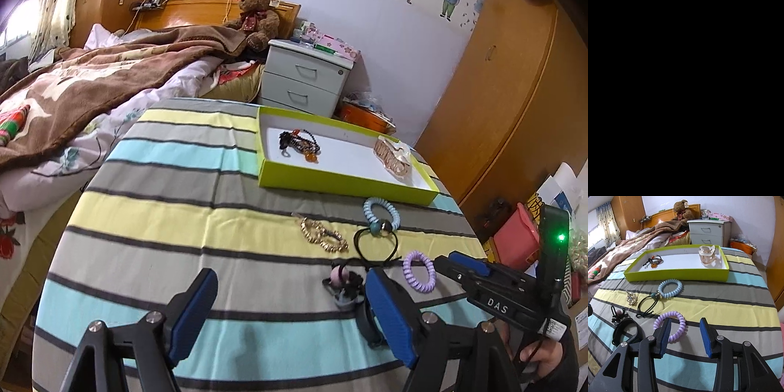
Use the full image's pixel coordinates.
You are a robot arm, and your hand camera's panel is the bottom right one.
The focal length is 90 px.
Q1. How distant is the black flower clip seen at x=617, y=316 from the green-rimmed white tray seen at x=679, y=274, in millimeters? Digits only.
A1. 158

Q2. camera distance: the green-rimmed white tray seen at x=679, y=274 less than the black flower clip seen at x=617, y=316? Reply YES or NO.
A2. NO

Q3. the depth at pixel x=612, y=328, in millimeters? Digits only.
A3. 146

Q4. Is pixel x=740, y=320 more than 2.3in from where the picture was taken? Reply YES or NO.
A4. YES

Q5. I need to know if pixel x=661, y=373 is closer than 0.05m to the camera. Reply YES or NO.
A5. NO

